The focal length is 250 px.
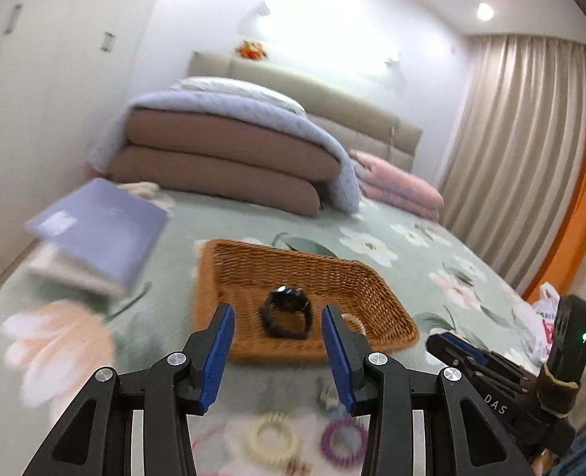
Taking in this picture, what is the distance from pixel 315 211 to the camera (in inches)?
29.97

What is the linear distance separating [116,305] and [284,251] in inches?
9.98

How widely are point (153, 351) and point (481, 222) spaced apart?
2.17m

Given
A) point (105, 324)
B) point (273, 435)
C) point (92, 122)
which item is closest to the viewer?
point (273, 435)

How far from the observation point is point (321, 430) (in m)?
0.21

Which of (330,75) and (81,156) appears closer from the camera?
(81,156)

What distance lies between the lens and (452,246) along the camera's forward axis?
1129 millimetres

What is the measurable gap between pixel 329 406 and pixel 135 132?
27.60 inches

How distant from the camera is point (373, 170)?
1.32m

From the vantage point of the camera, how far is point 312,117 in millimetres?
1640

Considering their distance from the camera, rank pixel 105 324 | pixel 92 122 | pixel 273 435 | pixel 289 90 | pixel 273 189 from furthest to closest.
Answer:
pixel 289 90
pixel 92 122
pixel 273 189
pixel 105 324
pixel 273 435

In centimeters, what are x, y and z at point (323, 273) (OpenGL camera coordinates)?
(5.0, -5.8, -41.2)

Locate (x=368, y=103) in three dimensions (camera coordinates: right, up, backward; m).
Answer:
(0.579, 1.021, -1.680)

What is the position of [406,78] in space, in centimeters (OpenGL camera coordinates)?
(100.3, 139.1, -174.3)

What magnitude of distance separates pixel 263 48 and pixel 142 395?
2.02m

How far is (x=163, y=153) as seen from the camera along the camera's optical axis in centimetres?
58.0

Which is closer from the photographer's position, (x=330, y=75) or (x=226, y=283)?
(x=226, y=283)

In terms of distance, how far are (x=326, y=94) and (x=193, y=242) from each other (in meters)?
1.58

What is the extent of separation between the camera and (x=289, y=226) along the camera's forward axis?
645 millimetres

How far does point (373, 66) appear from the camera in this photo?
5.487 ft

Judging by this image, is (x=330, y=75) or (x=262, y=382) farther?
(x=330, y=75)

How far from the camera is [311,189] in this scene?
75.7 cm

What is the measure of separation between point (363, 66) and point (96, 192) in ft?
6.77
